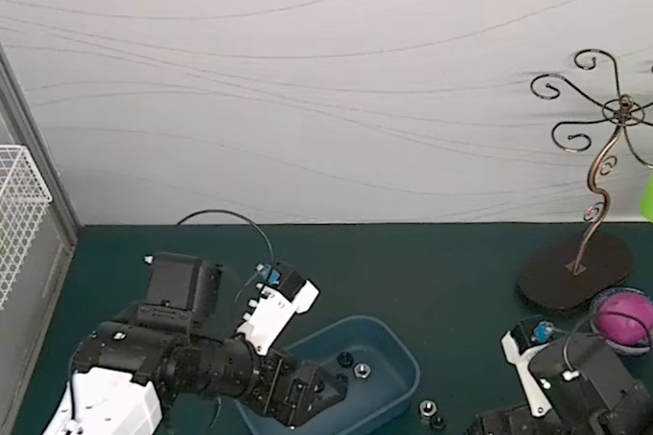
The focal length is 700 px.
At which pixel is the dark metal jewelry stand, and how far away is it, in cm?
(564, 281), 115.9 cm
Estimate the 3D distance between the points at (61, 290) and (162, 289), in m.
0.629
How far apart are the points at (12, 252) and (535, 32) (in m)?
0.718
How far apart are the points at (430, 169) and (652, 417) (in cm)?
69.8
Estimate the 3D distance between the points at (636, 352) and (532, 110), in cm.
40.5
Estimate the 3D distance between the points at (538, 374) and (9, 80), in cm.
87.8
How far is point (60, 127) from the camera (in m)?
1.099
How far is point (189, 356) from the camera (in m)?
0.598
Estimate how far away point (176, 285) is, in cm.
62.9
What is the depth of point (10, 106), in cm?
103.7
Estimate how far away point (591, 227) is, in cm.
109.3
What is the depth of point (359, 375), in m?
1.035
